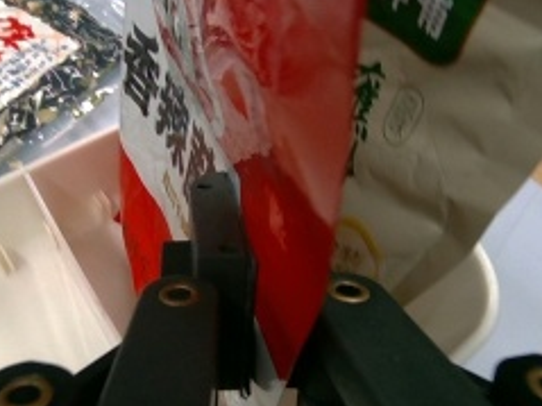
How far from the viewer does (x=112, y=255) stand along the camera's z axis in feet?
0.72

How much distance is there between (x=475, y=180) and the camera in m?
0.12

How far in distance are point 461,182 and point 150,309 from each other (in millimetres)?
88

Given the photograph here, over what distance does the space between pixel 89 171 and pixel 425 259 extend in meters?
0.14

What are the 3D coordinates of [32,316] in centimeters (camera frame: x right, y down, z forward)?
(-10.2, 4.9, 20.0)

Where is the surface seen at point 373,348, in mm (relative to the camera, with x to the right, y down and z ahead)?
(12, 18, 65)

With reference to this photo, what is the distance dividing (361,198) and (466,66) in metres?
0.05

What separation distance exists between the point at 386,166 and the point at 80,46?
0.681 ft

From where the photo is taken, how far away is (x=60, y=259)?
0.703 ft

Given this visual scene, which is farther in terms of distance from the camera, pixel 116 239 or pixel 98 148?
pixel 116 239

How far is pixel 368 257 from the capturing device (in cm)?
15.6

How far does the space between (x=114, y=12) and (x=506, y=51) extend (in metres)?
0.25

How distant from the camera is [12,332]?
19.5 cm

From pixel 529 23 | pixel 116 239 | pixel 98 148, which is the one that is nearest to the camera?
pixel 529 23

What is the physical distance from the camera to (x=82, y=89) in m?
0.26

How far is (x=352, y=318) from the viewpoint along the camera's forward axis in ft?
0.23

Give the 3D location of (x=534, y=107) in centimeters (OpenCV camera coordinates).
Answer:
(5.2, -1.9, 10.7)

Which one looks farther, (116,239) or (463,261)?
(116,239)

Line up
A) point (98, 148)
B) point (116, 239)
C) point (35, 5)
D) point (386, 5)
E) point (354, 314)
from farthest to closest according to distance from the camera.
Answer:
point (35, 5)
point (116, 239)
point (98, 148)
point (386, 5)
point (354, 314)

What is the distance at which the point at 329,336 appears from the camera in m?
0.07

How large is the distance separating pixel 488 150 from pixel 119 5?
10.02 inches

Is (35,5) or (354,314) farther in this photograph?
(35,5)

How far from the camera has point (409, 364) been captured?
63 millimetres
